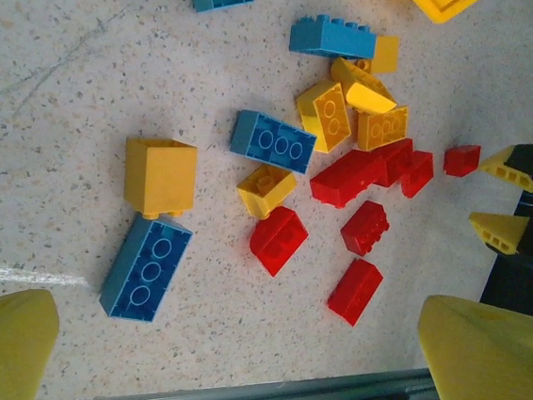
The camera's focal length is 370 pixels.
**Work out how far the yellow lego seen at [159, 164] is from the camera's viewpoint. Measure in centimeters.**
20 centimeters

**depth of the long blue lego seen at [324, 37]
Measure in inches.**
10 inches

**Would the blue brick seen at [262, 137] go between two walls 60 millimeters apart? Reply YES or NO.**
YES

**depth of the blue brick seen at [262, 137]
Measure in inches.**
10 inches

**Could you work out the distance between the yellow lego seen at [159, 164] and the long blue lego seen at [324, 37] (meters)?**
0.15 meters

